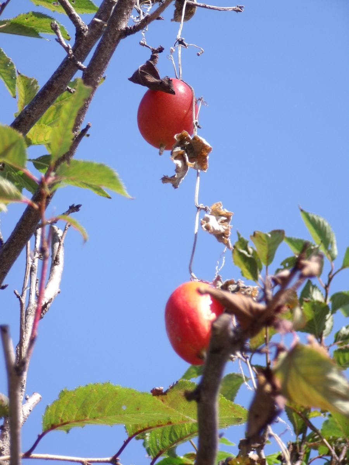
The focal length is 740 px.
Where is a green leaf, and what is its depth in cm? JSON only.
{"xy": [106, 407], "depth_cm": 54.2}
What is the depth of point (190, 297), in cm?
55.0
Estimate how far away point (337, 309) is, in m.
0.502
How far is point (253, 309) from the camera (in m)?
0.351
